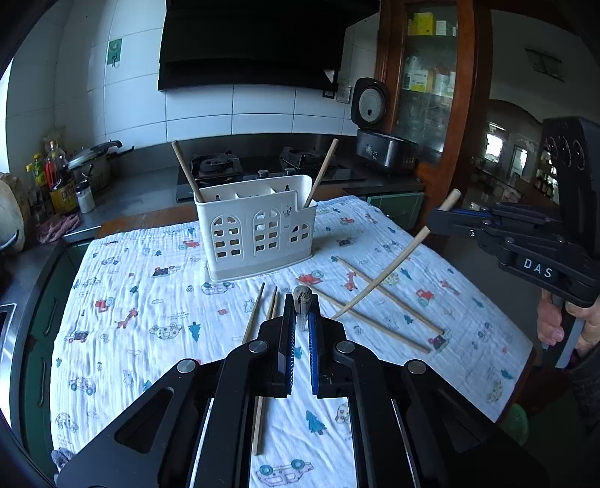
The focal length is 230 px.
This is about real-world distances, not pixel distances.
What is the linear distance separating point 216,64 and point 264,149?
0.52m

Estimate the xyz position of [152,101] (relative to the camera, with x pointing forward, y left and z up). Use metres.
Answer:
(0.742, 0.692, 0.648)

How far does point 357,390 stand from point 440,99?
1.35 meters

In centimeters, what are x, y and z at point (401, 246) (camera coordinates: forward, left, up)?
(50.3, -22.7, -0.9)

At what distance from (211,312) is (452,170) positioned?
114.2 centimetres

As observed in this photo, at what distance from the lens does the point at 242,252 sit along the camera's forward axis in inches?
13.86

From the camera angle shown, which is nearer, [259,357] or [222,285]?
[259,357]

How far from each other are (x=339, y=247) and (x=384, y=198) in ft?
1.82

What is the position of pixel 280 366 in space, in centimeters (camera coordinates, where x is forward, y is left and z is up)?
(7.3, 0.8, -4.4)

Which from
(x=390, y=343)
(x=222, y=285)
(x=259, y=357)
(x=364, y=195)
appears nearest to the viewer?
(x=259, y=357)

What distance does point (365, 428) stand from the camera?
0.146ft

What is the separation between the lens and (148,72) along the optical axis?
2.125ft

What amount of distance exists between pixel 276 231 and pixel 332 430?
29.0 cm

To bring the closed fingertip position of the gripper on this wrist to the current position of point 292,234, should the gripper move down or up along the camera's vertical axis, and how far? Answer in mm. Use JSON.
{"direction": "up", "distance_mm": 49}

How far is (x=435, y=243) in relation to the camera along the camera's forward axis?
1184 millimetres

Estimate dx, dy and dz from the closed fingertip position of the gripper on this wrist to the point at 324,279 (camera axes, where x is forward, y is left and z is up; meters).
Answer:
(0.260, -0.037, -0.027)

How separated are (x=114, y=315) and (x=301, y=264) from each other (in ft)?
1.13

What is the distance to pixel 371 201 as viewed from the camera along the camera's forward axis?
900 mm

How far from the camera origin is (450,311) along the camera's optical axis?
1.103 ft

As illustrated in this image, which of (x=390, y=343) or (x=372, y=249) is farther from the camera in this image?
(x=372, y=249)

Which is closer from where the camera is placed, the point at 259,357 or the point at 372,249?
the point at 259,357

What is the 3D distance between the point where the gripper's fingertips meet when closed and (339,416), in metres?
0.18

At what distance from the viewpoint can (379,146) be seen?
3.287 feet

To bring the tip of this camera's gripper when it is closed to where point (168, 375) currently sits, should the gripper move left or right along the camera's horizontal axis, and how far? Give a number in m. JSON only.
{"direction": "left", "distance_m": 0.043}

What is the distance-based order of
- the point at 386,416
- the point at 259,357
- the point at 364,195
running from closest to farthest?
the point at 386,416 → the point at 259,357 → the point at 364,195

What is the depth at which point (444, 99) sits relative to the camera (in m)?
0.86

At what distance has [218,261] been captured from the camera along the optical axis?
0.34m
